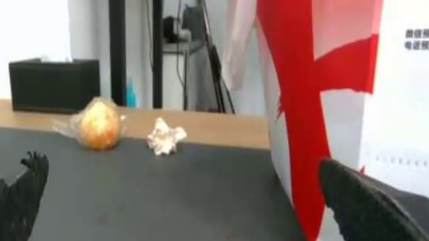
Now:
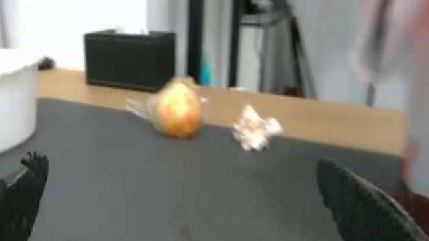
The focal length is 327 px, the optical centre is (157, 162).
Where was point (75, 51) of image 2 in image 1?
[1, 80]
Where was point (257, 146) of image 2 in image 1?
[167, 151]
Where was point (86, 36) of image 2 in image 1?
[11, 64]
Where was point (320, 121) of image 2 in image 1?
[222, 130]
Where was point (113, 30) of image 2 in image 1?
[38, 59]
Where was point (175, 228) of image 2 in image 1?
[93, 218]
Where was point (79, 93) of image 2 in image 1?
[6, 118]
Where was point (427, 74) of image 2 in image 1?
[265, 80]
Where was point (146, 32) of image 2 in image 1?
[70, 60]
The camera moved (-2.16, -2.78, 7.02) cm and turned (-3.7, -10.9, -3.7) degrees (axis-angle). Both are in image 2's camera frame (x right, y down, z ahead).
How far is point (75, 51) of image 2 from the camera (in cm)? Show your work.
Match in image 1: (1, 80)
Lens distortion: small, but non-square pixels can throw off triangulation
Depth by eye ≈ 98.9 cm
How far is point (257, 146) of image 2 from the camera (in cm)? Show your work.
Match in image 1: (167, 151)
Lens distortion: small
Without the rotation = (167, 151) rotated by (3.7, 10.9, 3.7) degrees = (232, 132)
Shift in x = 232 - 257 = -25 px
Pixels from centre = 232 - 157 = 75 px
Depth = (focal length · move right - pixels from centre · move ahead) / shift = (327 · (-2.16) - 75 · 7.02) / (-25) = (-706.32 - 526.5) / (-25) = -1232.82 / (-25) = 49.3 cm
